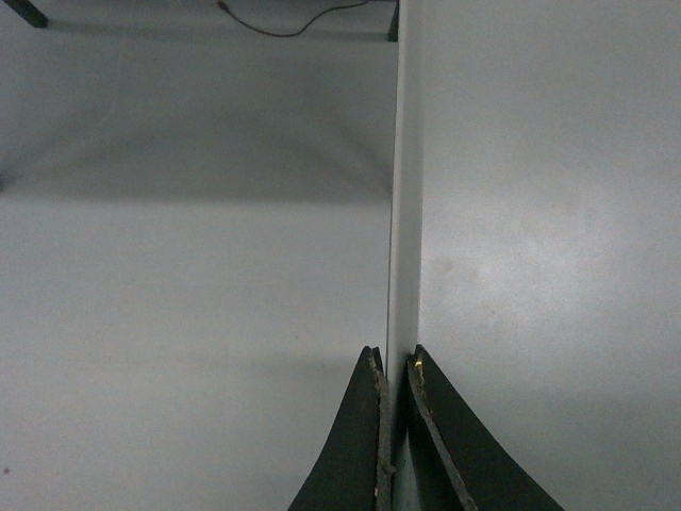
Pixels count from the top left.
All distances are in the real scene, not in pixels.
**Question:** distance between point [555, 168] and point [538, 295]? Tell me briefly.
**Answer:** About 3.7cm.

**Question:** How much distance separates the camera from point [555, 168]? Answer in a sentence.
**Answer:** That's 12.0cm.

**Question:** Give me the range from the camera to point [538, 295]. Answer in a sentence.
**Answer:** I'd estimate 11.2cm.

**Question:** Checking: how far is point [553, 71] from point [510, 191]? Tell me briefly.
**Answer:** Around 4.0cm.

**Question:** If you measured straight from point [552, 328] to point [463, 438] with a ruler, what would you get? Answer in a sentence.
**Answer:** That's roughly 5.1cm.

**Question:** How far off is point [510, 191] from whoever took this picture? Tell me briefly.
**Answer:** 11.8cm, roughly.

